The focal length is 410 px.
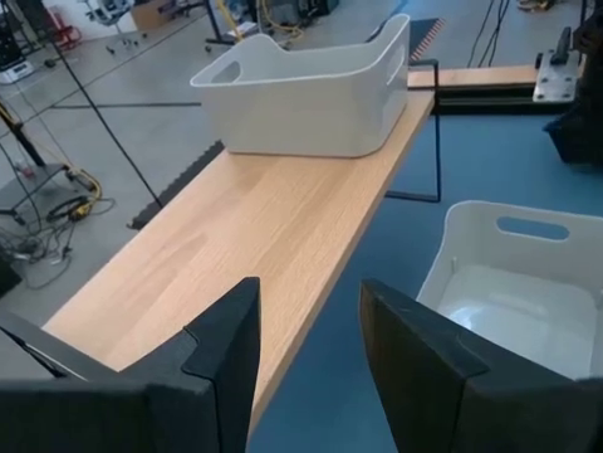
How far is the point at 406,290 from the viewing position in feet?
1.432

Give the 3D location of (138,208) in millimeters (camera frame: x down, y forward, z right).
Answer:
(-121, 2636, -1085)

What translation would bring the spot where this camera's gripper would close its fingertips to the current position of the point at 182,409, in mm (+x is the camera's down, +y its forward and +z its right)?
(2, -62, -17)

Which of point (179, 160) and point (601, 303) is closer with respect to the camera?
point (601, 303)

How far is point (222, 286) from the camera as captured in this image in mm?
287

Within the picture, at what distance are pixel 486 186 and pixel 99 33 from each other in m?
6.531

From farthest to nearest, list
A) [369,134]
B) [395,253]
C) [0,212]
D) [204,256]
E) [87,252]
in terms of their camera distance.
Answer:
[0,212] → [87,252] → [395,253] → [369,134] → [204,256]

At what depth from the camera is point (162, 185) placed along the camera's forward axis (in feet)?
8.733

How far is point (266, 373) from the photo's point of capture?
0.227m

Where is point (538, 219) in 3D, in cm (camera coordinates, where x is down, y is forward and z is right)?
(-0.6, 37.1, 20.7)

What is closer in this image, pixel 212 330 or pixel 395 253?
pixel 212 330

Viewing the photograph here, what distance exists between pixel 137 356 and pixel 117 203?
276.9 cm

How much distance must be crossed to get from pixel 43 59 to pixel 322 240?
6116mm

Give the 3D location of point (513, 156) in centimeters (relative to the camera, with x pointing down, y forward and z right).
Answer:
(-9.3, 56.3, 28.2)

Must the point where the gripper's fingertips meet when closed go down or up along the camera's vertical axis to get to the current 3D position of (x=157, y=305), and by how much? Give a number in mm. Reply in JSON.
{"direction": "down", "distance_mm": 37}

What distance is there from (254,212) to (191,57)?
5.006 metres

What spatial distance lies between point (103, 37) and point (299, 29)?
10.270 ft

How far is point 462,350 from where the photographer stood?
6.9cm

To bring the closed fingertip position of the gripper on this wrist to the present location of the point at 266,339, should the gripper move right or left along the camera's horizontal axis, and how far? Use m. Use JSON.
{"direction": "left", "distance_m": 0.024}

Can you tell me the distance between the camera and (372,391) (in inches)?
14.16

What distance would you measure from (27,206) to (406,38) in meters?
3.401

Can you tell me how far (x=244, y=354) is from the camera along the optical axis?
0.083m

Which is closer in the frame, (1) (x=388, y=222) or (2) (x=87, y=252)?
(1) (x=388, y=222)

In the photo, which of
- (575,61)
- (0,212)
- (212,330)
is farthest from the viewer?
(0,212)

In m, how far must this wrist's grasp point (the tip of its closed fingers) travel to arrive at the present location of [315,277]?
0.164

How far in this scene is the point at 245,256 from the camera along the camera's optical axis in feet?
1.006

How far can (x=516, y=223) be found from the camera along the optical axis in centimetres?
47.2
